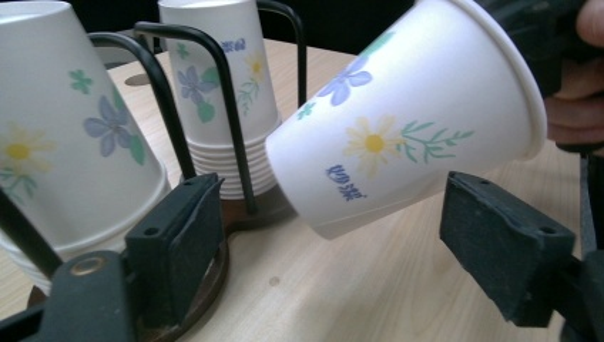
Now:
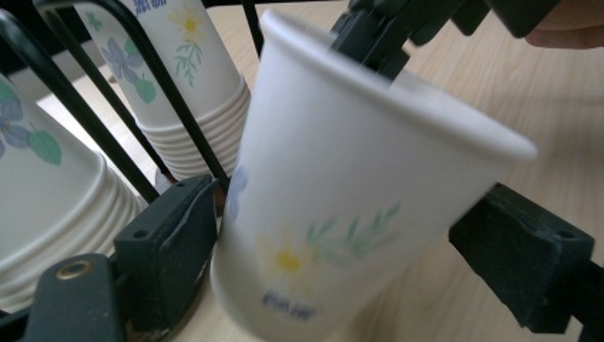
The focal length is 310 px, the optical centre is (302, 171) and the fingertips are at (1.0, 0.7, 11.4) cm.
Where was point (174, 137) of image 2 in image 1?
[216, 155]
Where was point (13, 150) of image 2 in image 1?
[119, 148]
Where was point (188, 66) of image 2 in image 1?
[247, 99]
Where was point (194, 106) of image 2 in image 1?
[242, 132]
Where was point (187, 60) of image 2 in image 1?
[247, 94]
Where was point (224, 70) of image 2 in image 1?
[269, 108]
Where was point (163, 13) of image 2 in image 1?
[240, 55]
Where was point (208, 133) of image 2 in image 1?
[247, 156]
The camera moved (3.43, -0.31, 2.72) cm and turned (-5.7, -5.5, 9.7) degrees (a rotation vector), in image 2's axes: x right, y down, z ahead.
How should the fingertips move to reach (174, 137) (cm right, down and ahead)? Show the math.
Same point in image 1: (216, 155)
Lens distortion: small
Corrected for the turn = (216, 155) rotated by (5.7, 5.5, -9.7) degrees = (243, 137)
Parallax in x = 243 - 174 = 69 px
Pixels from centre = 243 - 302 = -59 px
Depth = (focal length * move right - pixels from centre * move ahead) / parallax = (310 * 3.43 - (-59) * 2.72) / 69 = (1063.3 - (-160.48)) / 69 = 1223.78 / 69 = 17.7 cm
Right of the camera = (x - centre x) * depth / focal length = (174 - 302) * 17.7 / 310 = -7.3 cm
Down from the camera = (y - centre y) * depth / focal length = (137 - 171) * 17.7 / 310 = -1.9 cm
Offset = (right, down, depth) - fingertips = (-7.3, -1.9, 17.7) - (1.0, 0.7, 11.4) = (-8.3, -2.6, 6.3) cm
Between the fingers? no
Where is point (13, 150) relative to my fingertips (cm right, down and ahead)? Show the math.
Same point in image 1: (119, 148)
Lens distortion: small
Corrected for the turn = (119, 148) rotated by (5.7, 5.5, -9.7) degrees = (152, 146)
Parallax in x = 152 - 13 = 139 px
Pixels from centre = 152 - 302 = -150 px
Depth = (focal length * move right - pixels from centre * move ahead) / parallax = (310 * 3.43 - (-150) * 2.72) / 139 = (1063.3 - (-408)) / 139 = 1471.3 / 139 = 10.6 cm
Right of the camera = (x - centre x) * depth / focal length = (13 - 302) * 10.6 / 310 = -9.9 cm
Down from the camera = (y - centre y) * depth / focal length = (150 - 171) * 10.6 / 310 = -0.7 cm
Offset = (right, down, depth) - fingertips = (-9.9, -0.7, 10.6) - (1.0, 0.7, 11.4) = (-10.9, -1.4, -0.8) cm
Between the fingers? no
